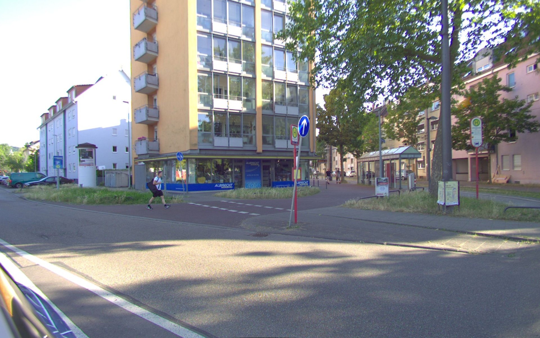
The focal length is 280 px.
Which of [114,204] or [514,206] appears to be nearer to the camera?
[514,206]

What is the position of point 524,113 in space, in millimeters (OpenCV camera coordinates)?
(22096, -4489, 23938)

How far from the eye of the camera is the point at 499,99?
30065 millimetres

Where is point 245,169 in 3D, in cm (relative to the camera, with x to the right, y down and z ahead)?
(-165, 11, 2303)

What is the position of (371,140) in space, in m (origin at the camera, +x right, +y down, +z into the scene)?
(19.26, -4.86, 50.87)

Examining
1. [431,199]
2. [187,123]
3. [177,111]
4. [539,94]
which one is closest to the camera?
[431,199]

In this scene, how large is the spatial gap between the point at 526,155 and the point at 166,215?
1316 inches

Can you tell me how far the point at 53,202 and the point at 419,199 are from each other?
1990cm

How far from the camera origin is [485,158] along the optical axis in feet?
107

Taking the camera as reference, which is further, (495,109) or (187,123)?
(495,109)

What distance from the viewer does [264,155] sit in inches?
883

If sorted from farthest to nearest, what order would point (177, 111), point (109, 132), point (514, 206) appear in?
point (109, 132) → point (177, 111) → point (514, 206)

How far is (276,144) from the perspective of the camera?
893 inches

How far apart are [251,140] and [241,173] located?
4.85m

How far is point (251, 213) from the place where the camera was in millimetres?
11423

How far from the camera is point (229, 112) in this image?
21187 millimetres

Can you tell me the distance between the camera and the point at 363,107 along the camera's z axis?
15396mm

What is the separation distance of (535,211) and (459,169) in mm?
33456

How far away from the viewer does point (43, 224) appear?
916cm

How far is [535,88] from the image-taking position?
26257 mm

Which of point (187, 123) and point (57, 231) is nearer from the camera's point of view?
point (57, 231)

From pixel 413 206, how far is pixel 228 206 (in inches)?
317

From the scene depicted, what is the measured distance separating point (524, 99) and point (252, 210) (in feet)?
89.9
